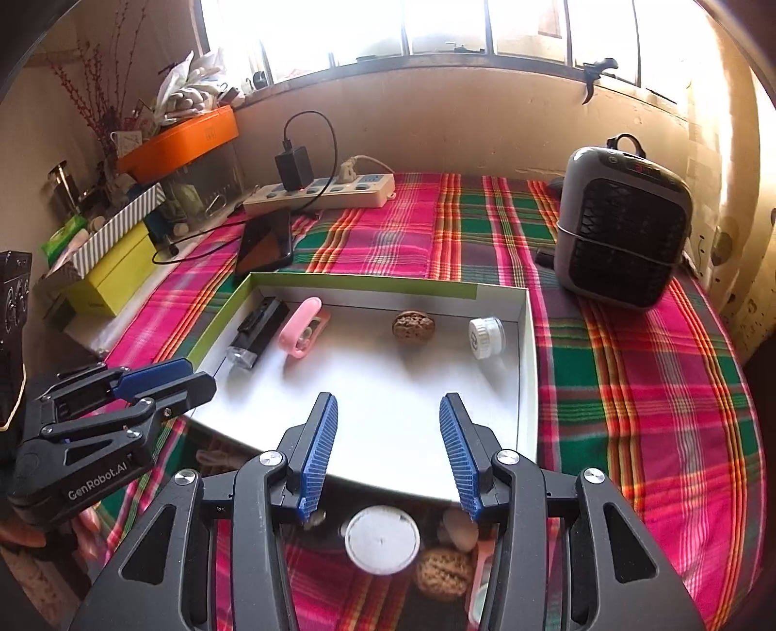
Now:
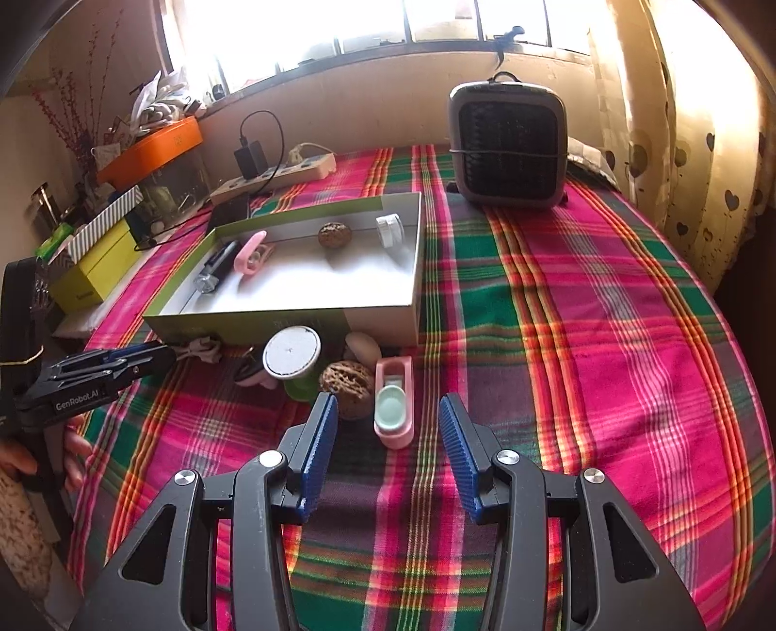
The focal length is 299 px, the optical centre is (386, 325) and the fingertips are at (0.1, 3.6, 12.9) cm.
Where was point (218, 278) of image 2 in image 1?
[257, 353]
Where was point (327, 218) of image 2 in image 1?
[402, 296]
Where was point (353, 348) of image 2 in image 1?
[454, 538]
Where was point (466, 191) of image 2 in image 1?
[567, 280]
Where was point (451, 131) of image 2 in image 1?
[570, 208]
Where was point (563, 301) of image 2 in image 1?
[649, 455]
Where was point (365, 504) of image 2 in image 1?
out of view
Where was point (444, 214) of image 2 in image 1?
[538, 306]
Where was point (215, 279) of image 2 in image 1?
[252, 355]
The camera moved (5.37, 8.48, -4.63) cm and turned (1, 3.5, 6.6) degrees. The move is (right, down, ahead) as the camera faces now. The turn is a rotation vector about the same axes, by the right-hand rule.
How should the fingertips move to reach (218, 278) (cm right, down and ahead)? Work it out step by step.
Same point in image 1: (257, 353)
Lens distortion: too large to triangulate
Depth ≈ 26.0 cm
Right of the camera ≈ -16.5 cm
Down from the camera ≈ -4.7 cm
Offset = (right, down, depth) − fingertips = (-16.5, -4.7, 26.0) − (0.1, 3.6, 12.9) = (-16.6, -8.3, 13.1) cm
If I closed now, would that point be between the fingertips? no
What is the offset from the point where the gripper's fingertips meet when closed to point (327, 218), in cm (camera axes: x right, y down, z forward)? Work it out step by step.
Same point in image 1: (402, 296)
Lens distortion: too large to triangulate
Depth ≈ 27.6 cm
Right of the camera ≈ -5.7 cm
Down from the camera ≈ -10.5 cm
Offset = (right, down, depth) − fingertips = (-5.7, -10.5, 27.6) − (0.1, 3.6, 12.9) = (-5.8, -14.1, 14.7) cm
If I closed now, would that point be between the fingertips? no
